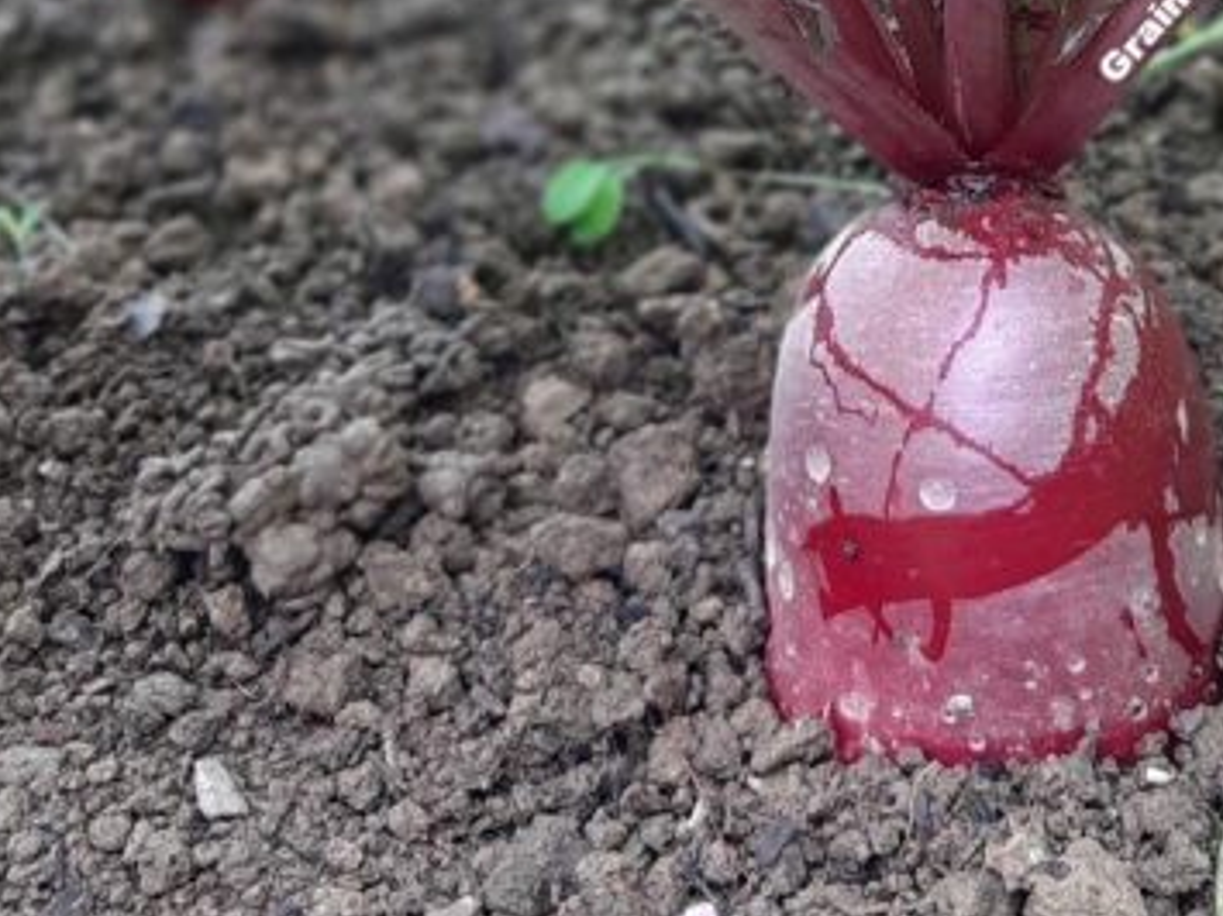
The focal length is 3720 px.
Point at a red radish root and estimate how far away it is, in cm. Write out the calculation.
Position in the image: (987, 490)
Endpoints: (966, 194), (1014, 759)
Size in the image = √((1014 - 966)² + (759 - 194)²) = 567 px
True size ≈ 9.0 cm
Distance from the camera = focal length · true size / size in the image = 3720 · 9.0 / 567 = 59.0 cm
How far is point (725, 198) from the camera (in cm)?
73.9
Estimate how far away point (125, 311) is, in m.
0.695
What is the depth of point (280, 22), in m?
0.853
